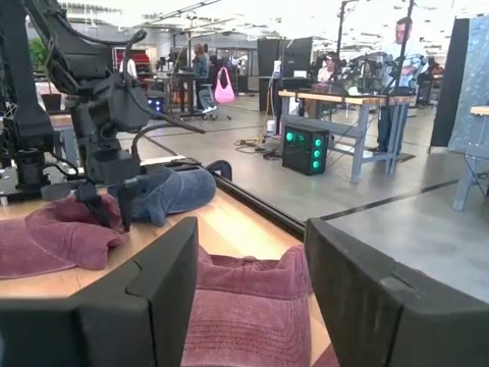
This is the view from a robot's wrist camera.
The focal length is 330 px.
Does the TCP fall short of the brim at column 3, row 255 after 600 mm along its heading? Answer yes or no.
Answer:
no
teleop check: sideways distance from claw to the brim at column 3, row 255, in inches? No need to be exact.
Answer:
It comes to 11 in to the left.
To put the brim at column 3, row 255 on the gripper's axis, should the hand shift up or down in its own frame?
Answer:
The gripper should go down.
